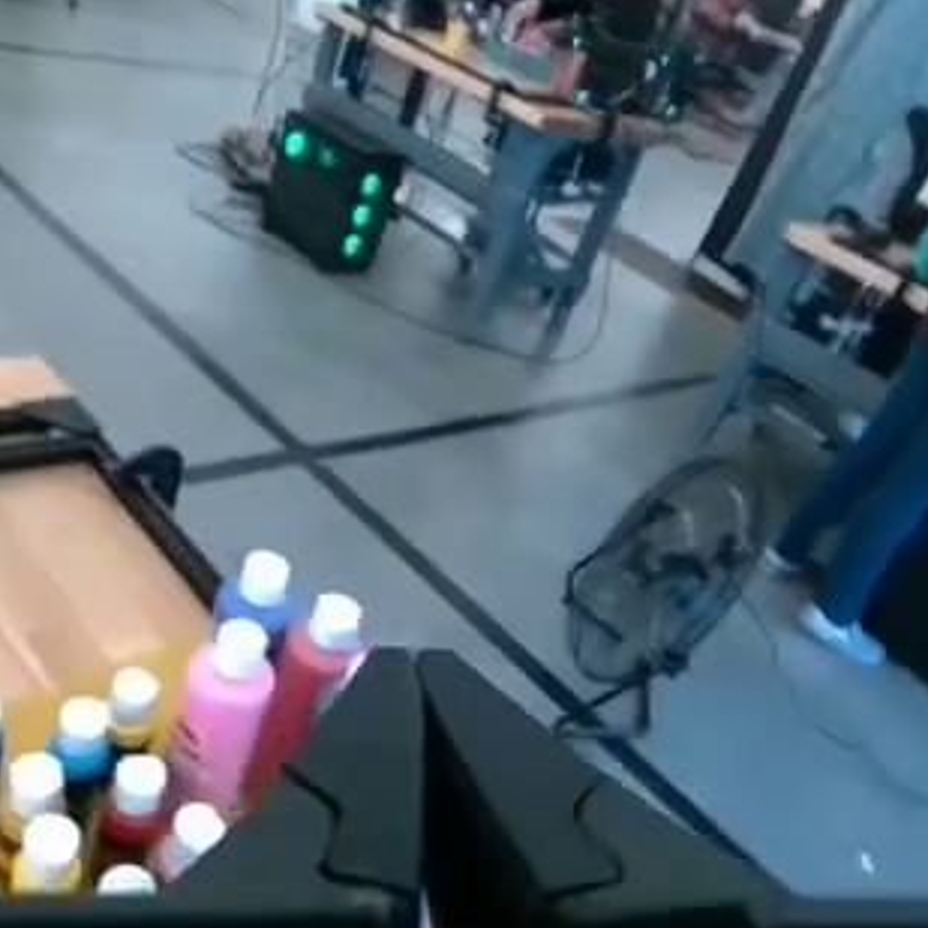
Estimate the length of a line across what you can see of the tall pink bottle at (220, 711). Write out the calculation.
Physical size ≈ 4.4 cm
Opposite edges: (184, 702), (260, 722)
Size in pixels = √((260 − 184)² + (722 − 702)²) = 79 px
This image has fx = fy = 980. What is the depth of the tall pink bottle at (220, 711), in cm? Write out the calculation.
Depth = focal length × physical size / size in pixels = 980 × 4.4 / 79 = 54.6 cm
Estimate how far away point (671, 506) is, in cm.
216.1
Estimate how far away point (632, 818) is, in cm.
6.7
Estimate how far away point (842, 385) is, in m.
2.839
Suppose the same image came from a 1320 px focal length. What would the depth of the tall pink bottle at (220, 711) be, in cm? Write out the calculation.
Depth = focal length × physical size / size in pixels = 1320 × 4.4 / 79 = 73.5 cm
